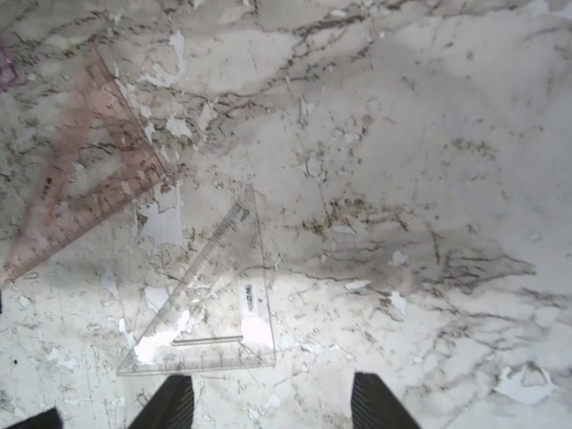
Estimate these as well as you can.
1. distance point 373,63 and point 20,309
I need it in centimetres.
Approximately 21.7 centimetres.
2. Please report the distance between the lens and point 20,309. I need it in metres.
The depth is 0.167 metres.
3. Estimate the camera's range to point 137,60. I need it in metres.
It's roughly 0.149 metres from the lens.
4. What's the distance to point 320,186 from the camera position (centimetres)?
15.3 centimetres, roughly.
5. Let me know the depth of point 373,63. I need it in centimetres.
Estimated at 14.6 centimetres.
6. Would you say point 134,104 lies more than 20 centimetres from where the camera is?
no
